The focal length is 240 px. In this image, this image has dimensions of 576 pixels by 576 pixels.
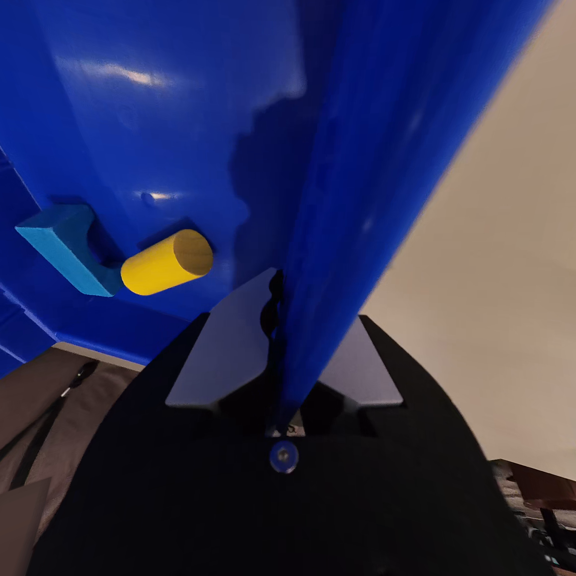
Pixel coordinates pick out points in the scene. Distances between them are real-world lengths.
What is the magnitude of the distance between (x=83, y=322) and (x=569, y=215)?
337 mm

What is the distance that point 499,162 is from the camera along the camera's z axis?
0.102m

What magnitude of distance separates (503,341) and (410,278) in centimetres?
9.4

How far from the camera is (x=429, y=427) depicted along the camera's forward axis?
59mm

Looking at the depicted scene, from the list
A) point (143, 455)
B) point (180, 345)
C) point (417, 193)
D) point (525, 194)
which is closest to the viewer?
point (417, 193)

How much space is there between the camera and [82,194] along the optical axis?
0.515 feet

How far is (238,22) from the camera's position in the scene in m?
0.087

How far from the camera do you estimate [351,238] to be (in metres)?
0.041

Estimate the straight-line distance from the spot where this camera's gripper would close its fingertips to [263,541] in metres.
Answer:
0.116

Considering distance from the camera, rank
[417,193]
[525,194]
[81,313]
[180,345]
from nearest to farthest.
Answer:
[417,193] < [180,345] < [525,194] < [81,313]

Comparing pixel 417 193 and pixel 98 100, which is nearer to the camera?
pixel 417 193

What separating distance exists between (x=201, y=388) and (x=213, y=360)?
0.010 meters

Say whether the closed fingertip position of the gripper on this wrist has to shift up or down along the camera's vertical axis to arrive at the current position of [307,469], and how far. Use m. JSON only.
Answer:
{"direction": "down", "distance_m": 0.043}

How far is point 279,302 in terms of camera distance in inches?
5.06

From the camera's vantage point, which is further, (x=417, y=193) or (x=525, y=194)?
(x=525, y=194)

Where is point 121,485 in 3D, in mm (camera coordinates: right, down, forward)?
(-32, 38, 47)

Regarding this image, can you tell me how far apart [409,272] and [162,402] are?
145mm

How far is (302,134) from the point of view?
10.4 cm

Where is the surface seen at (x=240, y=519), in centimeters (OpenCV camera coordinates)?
(-0.8, 4.0, 4.2)

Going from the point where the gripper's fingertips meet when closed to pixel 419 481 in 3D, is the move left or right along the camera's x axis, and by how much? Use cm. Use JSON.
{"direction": "right", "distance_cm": 2.7}

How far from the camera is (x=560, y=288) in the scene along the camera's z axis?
0.448ft

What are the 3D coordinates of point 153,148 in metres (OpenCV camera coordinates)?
(-0.070, -0.073, 0.126)

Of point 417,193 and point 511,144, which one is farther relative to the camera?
point 511,144

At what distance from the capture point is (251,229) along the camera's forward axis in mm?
145

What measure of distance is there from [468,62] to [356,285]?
32 millimetres

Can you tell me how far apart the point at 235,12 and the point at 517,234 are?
0.155 metres

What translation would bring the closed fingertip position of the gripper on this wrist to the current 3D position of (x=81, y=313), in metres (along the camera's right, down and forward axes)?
(-0.188, 0.030, 0.076)
